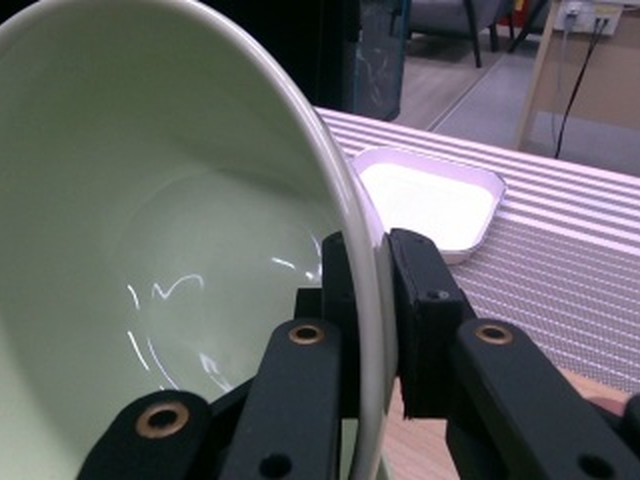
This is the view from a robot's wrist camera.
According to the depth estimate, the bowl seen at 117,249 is 17.2 cm from the camera.
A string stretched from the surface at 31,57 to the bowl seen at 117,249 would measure 7.5 cm.
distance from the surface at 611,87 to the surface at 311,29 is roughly 96.7 cm
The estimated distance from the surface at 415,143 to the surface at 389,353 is 47.6 cm.
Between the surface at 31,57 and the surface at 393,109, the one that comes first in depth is the surface at 31,57.
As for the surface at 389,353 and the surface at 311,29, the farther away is the surface at 311,29.
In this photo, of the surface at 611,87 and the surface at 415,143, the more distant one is the surface at 611,87.
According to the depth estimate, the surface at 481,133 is 213.5 cm from the camera.
